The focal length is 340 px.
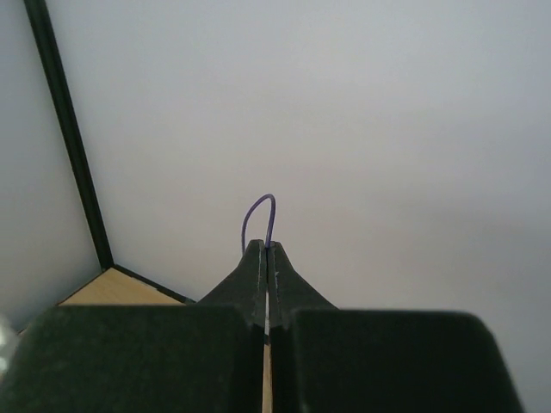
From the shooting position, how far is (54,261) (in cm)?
89.1

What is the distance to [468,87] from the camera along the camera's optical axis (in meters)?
0.413

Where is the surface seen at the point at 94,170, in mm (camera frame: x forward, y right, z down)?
(863, -471, -97)

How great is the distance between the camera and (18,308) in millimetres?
839

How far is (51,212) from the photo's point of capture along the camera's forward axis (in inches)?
33.10

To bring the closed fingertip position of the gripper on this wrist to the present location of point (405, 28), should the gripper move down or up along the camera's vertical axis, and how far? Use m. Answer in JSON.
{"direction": "up", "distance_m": 0.241}

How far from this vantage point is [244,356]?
0.155ft

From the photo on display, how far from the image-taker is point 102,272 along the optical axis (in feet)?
3.433

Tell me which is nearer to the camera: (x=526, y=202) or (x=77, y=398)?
(x=77, y=398)

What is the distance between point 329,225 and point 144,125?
1.421 feet

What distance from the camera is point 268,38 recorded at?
0.498 m

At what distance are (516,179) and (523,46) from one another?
16.1cm

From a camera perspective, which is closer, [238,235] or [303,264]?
[303,264]

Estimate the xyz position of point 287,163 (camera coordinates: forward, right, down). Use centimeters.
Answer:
(58.6, 1.6, -7.9)

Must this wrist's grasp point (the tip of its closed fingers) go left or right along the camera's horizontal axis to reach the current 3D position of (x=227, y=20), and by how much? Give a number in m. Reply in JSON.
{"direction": "left", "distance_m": 0.071}

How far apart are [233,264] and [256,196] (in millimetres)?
211

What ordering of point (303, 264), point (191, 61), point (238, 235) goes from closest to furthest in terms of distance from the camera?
1. point (191, 61)
2. point (303, 264)
3. point (238, 235)

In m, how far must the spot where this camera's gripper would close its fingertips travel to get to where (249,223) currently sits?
0.554

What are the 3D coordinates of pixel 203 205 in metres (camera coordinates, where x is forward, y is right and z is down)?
(0.735, -0.161, -0.007)

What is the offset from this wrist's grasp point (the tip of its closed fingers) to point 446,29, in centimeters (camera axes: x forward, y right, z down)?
(24.8, 20.6, -23.1)

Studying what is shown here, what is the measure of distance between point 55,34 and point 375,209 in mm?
734

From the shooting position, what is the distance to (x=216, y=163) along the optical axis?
2.167 ft

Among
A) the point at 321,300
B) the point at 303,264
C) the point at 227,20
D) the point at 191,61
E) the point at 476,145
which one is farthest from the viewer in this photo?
the point at 303,264

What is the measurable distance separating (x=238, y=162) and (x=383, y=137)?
26.8cm

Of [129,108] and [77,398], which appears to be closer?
[77,398]

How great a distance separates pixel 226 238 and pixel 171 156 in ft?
0.698

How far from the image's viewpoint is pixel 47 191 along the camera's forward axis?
0.817m
